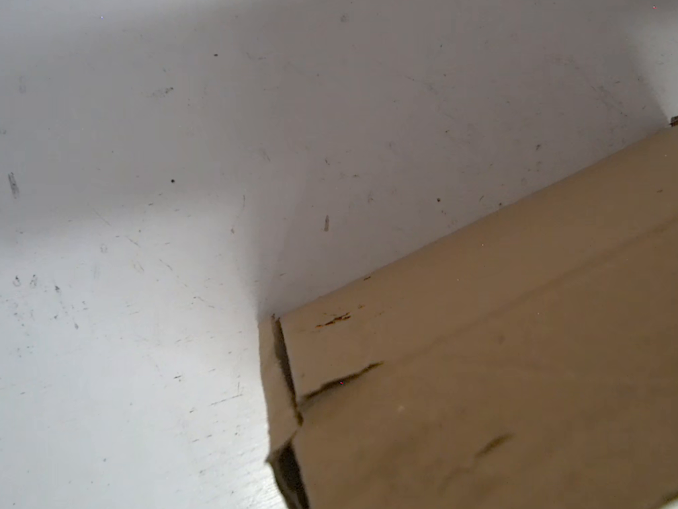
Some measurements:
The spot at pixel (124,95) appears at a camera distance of 24 centimeters.
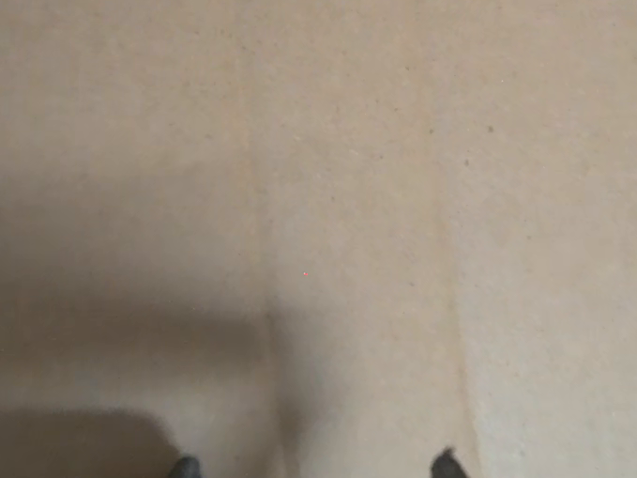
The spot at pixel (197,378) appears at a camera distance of 11 centimeters.
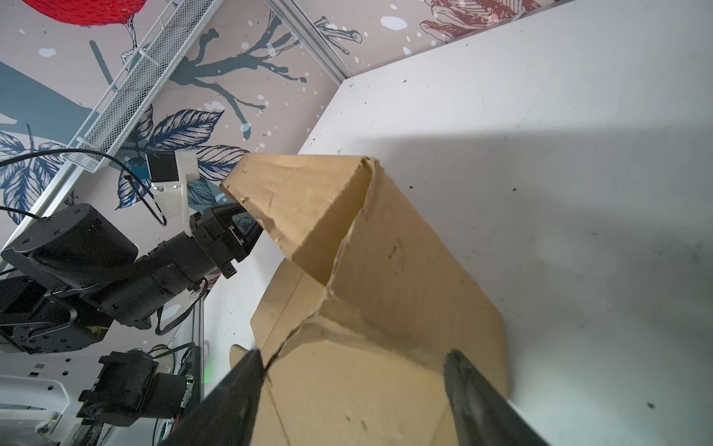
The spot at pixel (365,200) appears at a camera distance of 10 centimeters.
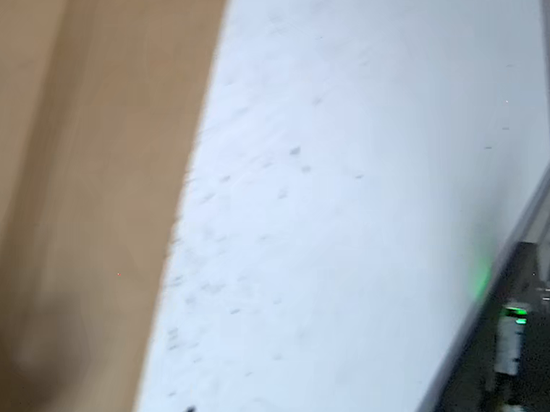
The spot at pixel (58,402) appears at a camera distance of 11 centimeters.
